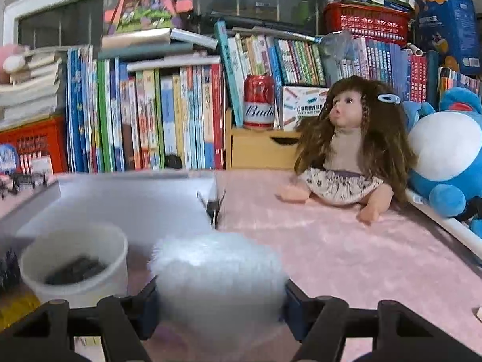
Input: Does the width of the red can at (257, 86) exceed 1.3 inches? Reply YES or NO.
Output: YES.
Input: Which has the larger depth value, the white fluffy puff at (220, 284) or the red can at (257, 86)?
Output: red can
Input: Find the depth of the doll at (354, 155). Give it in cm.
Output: 44.1
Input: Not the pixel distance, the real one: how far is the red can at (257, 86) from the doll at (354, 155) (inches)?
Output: 9.5
